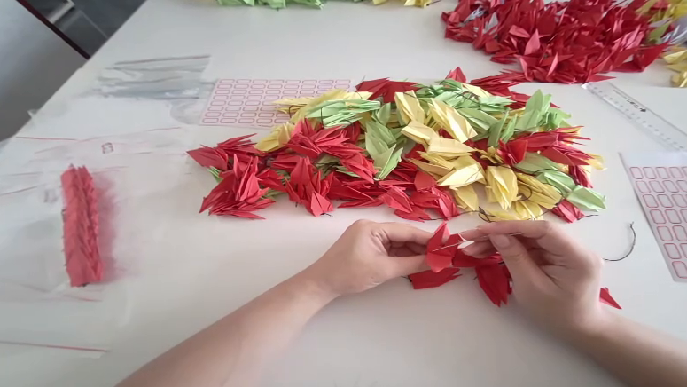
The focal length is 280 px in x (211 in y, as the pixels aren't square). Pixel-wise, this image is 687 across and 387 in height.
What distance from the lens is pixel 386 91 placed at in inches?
14.65

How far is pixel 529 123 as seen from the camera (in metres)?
0.296

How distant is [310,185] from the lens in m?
0.307

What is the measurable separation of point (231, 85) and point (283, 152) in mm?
209

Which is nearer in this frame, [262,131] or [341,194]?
[341,194]

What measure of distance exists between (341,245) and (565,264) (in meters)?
0.167

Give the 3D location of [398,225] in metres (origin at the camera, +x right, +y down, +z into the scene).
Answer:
(0.049, 0.037, 0.240)

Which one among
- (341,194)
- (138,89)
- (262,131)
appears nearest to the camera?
(341,194)

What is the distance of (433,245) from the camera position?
23.0cm

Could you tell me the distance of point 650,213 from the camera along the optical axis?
0.265 meters

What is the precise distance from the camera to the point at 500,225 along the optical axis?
189mm

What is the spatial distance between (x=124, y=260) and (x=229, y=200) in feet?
0.460

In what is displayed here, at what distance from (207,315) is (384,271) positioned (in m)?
0.181

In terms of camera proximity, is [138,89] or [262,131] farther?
[138,89]

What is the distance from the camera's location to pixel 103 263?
32.0 cm

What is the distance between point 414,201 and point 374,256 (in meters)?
0.106

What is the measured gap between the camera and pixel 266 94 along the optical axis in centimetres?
44.2

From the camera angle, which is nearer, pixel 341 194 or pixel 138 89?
pixel 341 194

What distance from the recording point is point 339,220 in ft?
1.025

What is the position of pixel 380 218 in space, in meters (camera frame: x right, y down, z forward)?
(0.042, 0.037, 0.307)

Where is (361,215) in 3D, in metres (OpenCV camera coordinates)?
(0.020, 0.034, 0.312)

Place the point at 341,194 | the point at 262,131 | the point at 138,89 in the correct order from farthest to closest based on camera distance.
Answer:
the point at 138,89
the point at 262,131
the point at 341,194

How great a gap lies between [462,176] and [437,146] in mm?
49
